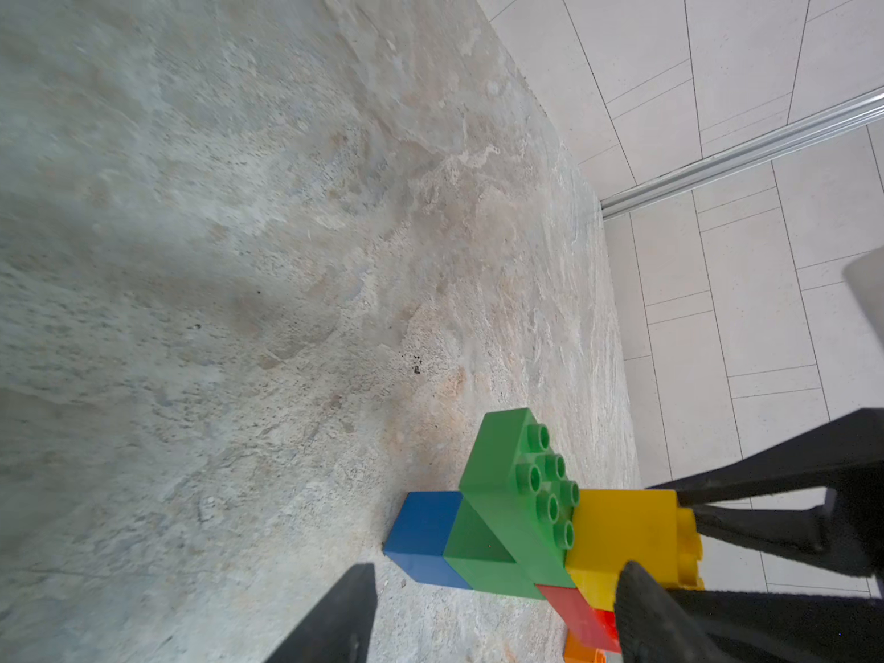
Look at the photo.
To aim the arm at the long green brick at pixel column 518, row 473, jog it 7 mm to the right and 7 mm up.
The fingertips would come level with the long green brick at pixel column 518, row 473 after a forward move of 26 mm.
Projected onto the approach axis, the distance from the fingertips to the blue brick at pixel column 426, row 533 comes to 60 mm.
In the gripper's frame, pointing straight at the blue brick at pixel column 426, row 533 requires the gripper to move down.
